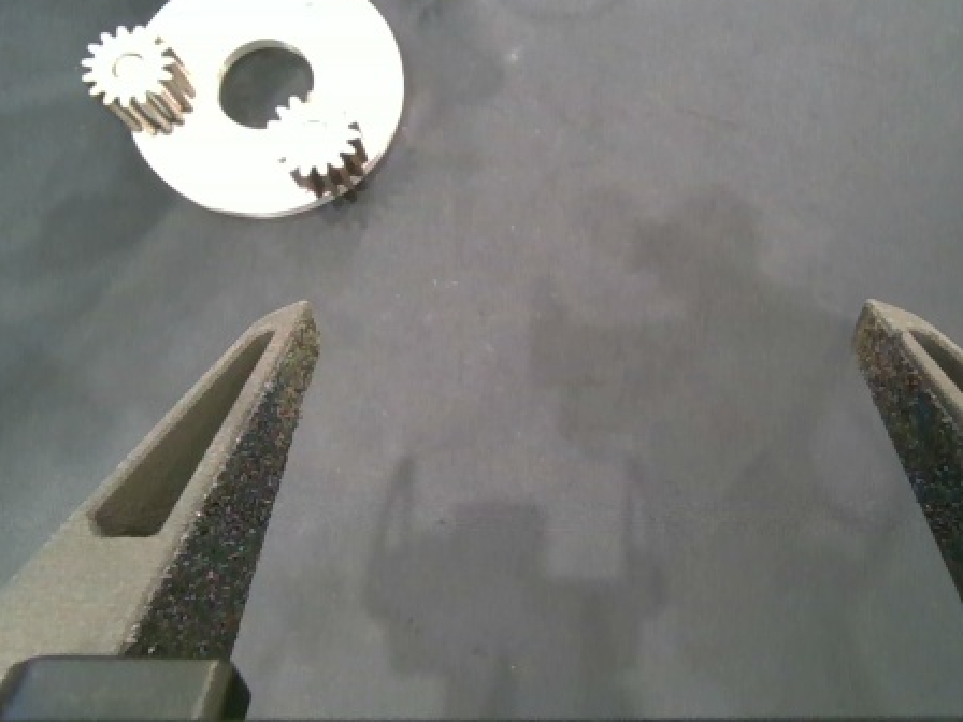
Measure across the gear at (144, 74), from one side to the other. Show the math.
Real size ≈ 4.0 cm
Edges: (110, 109), (169, 50)
Apparent size = √((169 − 110)² + (109 − 50)²) = 83 px
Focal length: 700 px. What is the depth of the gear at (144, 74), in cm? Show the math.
Depth = focal length × real size / apparent size = 700 × 4.0 / 83 = 33.7 cm
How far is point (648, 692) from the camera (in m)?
0.309
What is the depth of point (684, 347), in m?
0.340
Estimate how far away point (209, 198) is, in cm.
34.0
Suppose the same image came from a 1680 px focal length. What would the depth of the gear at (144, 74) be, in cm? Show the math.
Depth = focal length × real size / apparent size = 1680 × 4.0 / 83 = 81.0 cm
